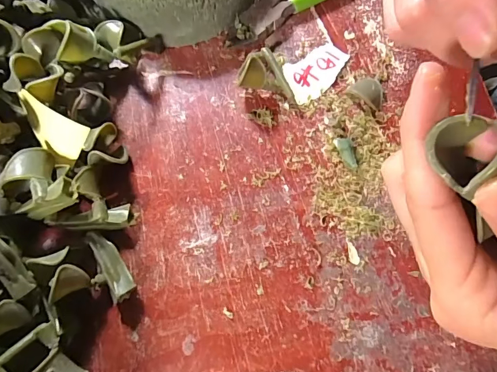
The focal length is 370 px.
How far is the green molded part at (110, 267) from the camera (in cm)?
18.7
